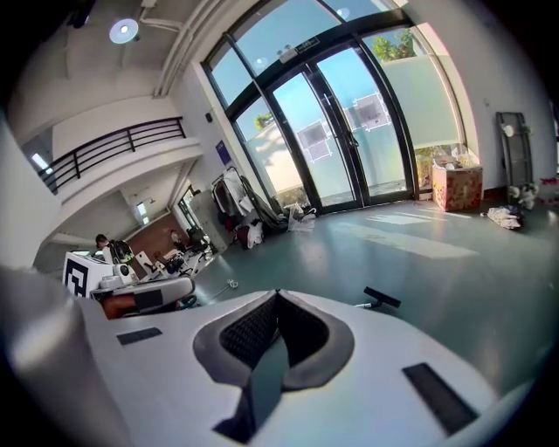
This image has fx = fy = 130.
### Report the depth value at the point at <279, 252>. Give it in meters.
1.83 meters

### Which lies at a shorter distance from the camera: the point at <195, 204> or the spot at <382, 298>?
the spot at <382, 298>

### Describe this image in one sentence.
A fisheye wrist view of a bright, high-ceilinged workspace with tall glass doors, a shiny green-grey floor, a clothes rack, a box by the wall and cluttered desks on the left.

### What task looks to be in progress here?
Unclear, nothing is being gripped

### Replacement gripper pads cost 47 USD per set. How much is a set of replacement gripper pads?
47 USD

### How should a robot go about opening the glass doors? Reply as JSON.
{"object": "glass doors", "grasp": "vertical handle near the middle", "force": "gentle, increase slowly", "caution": "don't press or knock the glass panes"}

